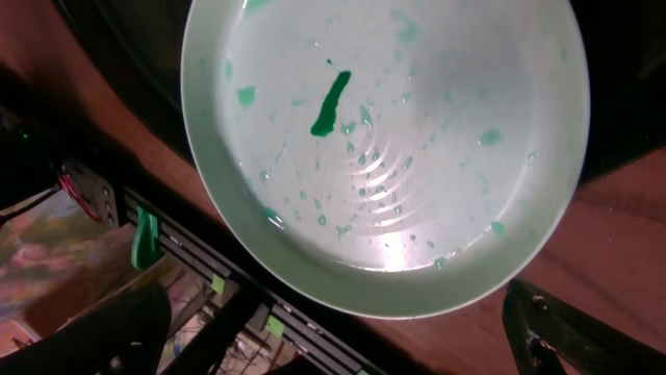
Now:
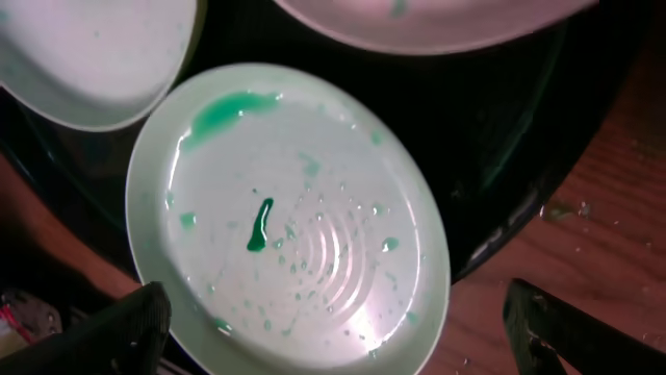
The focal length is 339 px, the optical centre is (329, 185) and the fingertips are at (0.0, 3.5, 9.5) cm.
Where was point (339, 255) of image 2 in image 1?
[422, 147]
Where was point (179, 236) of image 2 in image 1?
[235, 114]
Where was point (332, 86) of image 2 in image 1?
out of view
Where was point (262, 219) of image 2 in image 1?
[334, 97]
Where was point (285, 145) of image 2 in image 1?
[379, 2]
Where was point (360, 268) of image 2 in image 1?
[445, 164]
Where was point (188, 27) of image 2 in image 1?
out of view
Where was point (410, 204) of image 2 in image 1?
[535, 88]
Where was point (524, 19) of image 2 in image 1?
out of view
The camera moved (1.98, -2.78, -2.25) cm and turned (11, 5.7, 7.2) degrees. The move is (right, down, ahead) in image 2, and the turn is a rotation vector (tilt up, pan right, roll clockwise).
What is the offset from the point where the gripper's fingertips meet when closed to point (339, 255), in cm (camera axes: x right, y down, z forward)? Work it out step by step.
Same point in image 1: (422, 147)
Lens distortion: small
With the camera's turn undone = (422, 147) rotated by (-11, -5.7, -7.2) degrees = (385, 203)
Disparity in y = 203 - 255 = -52 px
Pixels from centre = 203 - 185 = 18 px
Depth = (focal length × move down - pixels from centre × move ahead) / disparity = (339 × (-2.78) - 18 × (-2.25)) / (-52) = (-942.42 - (-40.5)) / (-52) = -901.92 / (-52) = 17.3 cm
Right of the camera = (x - centre x) × depth / focal length = (339 - 329) × 17.3 / 339 = 0.5 cm
Down from the camera = (y - centre y) × depth / focal length = (255 - 185) × 17.3 / 339 = 3.6 cm
Offset = (right, down, depth) - fingertips = (0.5, 3.6, 17.3) - (0.0, 3.5, 9.5) = (0.5, 0.1, 7.8) cm
Is that point where the fingertips would close? no
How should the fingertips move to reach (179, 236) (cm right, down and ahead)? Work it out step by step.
Same point in image 1: (235, 114)
Lens distortion: small
With the camera's turn undone = (235, 114) rotated by (-11, -5.7, -7.2) degrees = (195, 193)
Disparity in y = 193 - 236 = -43 px
Pixels from centre = 193 - 185 = 8 px
Depth = (focal length × move down - pixels from centre × move ahead) / disparity = (339 × (-2.78) - 8 × (-2.25)) / (-43) = (-942.42 - (-18)) / (-43) = -924.42 / (-43) = 21.5 cm
Right of the camera = (x - centre x) × depth / focal length = (179 - 329) × 21.5 / 339 = -9.5 cm
Down from the camera = (y - centre y) × depth / focal length = (236 - 185) × 21.5 / 339 = 3.2 cm
Offset = (right, down, depth) - fingertips = (-9.5, 3.2, 21.5) - (0.0, 3.5, 9.5) = (-9.5, -0.3, 12.0) cm
Is that point where the fingertips would close? no
